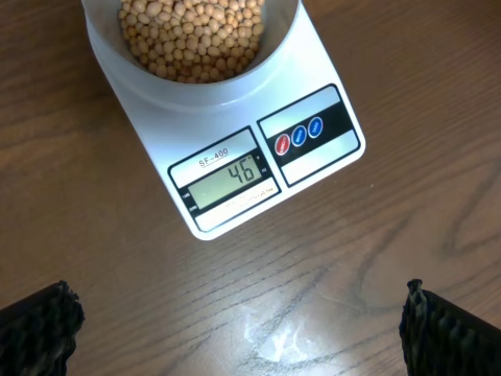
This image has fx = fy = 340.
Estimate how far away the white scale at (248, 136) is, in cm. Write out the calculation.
True size: about 15.1 cm
Edges: (134, 127), (316, 30)
Apparent size = sqrt((316 - 134)^2 + (127 - 30)^2) = 206 px
Distance from the camera = focal length * true size / apparent size = 340 * 15.1 / 206 = 24.9 cm
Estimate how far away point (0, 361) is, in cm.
6.8
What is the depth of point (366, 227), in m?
0.282
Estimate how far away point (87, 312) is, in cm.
25.1
